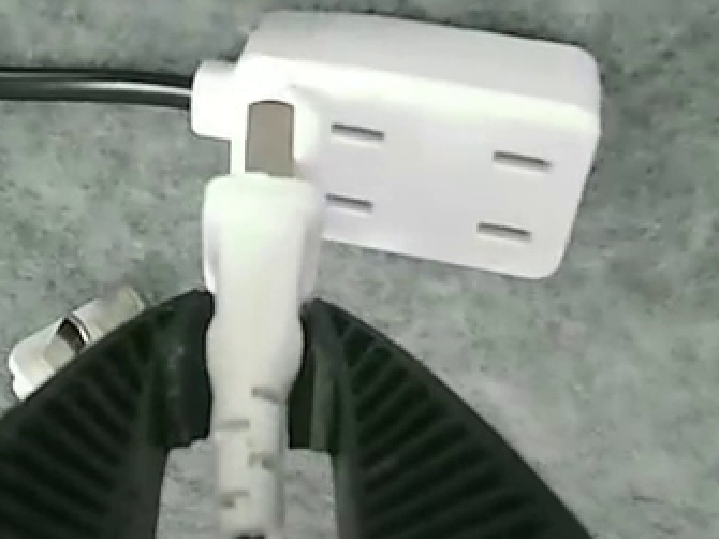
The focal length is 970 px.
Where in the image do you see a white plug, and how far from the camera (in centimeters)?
(258,271), 12.0 centimeters

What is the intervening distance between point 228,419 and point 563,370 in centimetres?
8.6

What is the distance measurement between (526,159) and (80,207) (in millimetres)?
81

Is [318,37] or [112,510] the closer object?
[112,510]

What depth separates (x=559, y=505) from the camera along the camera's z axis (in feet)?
0.31

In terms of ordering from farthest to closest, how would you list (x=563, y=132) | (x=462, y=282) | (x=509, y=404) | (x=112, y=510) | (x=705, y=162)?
(x=509, y=404) > (x=462, y=282) > (x=705, y=162) > (x=563, y=132) > (x=112, y=510)

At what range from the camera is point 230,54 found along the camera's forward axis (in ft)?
0.47

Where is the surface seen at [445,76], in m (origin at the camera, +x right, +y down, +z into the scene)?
(0.011, -0.025, 0.126)

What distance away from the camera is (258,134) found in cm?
13.0

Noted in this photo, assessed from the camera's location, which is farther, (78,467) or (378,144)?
(378,144)

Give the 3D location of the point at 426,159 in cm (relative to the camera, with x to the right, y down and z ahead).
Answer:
(0.9, -1.5, 13.1)

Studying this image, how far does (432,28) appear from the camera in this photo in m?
0.13

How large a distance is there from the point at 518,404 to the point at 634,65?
0.253 feet

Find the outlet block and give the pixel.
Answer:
(468,142)

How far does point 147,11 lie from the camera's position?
0.461 ft

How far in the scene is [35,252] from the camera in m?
0.18

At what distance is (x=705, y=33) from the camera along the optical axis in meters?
0.14

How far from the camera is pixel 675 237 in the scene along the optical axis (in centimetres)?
16.0

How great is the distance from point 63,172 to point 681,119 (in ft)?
0.33
